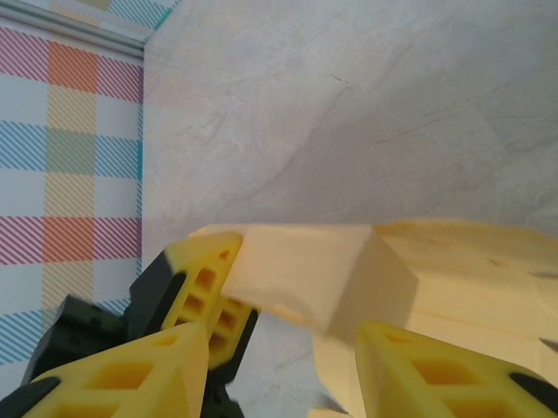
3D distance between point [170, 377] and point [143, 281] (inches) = 4.8
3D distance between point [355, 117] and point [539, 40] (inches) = 5.0
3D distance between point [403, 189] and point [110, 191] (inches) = 25.5
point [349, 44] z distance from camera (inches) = 11.5
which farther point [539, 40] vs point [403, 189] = point [403, 189]
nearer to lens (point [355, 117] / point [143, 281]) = point [143, 281]
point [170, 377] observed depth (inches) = 2.6
